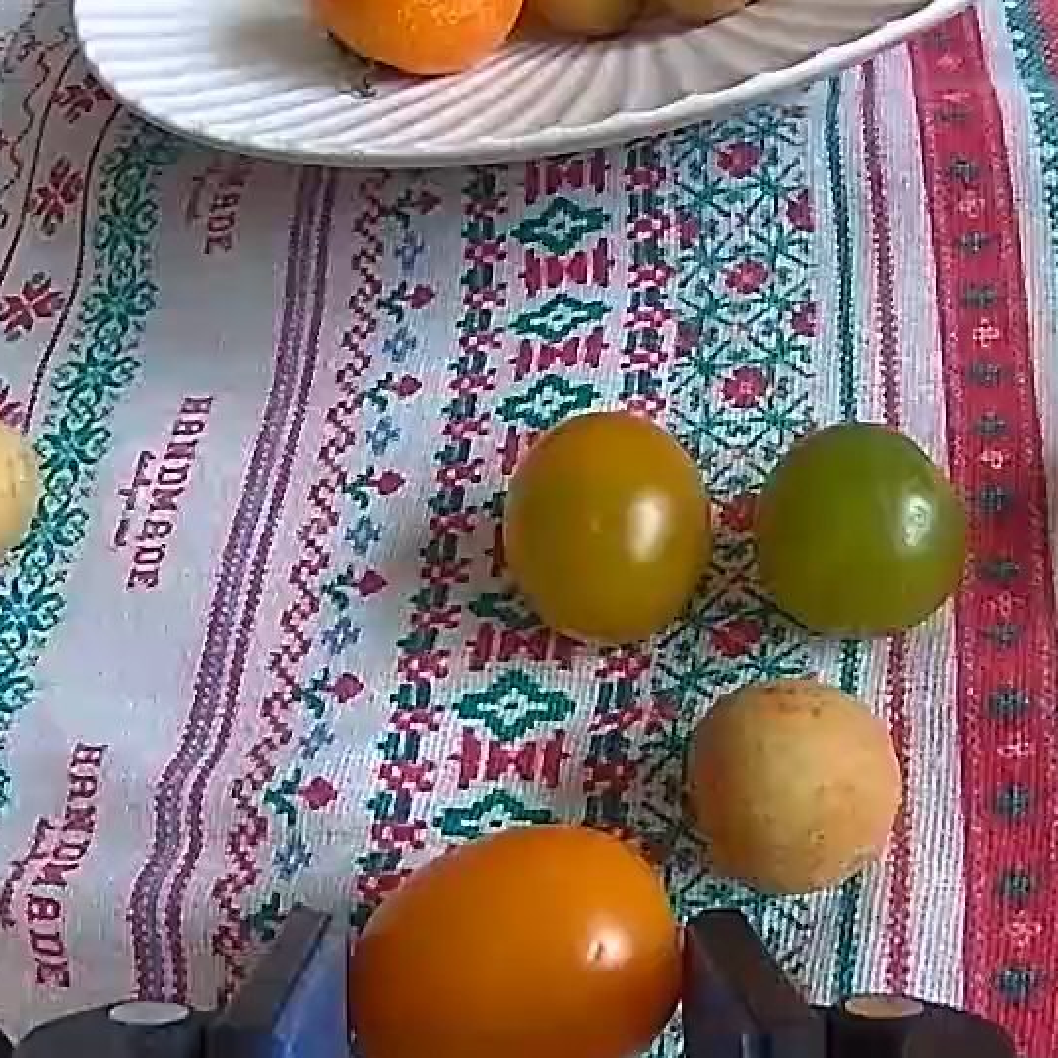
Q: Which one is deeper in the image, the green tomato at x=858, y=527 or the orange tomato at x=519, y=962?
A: the green tomato
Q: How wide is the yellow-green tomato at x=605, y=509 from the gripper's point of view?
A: roughly 28 mm
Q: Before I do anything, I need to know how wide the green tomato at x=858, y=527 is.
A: roughly 27 mm
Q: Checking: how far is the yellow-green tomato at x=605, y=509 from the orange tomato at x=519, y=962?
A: roughly 75 mm
